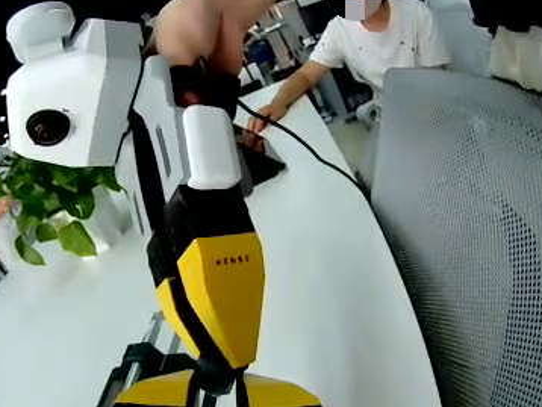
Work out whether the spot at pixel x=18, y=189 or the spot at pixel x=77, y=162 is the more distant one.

spot at pixel x=18, y=189

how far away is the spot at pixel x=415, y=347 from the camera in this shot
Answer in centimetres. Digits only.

21.3

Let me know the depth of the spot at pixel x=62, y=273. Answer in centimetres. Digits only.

66.6

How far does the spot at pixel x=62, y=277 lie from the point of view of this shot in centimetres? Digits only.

64.7

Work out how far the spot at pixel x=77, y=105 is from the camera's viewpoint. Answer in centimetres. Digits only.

12.7

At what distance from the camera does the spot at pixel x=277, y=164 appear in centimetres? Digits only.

62.1

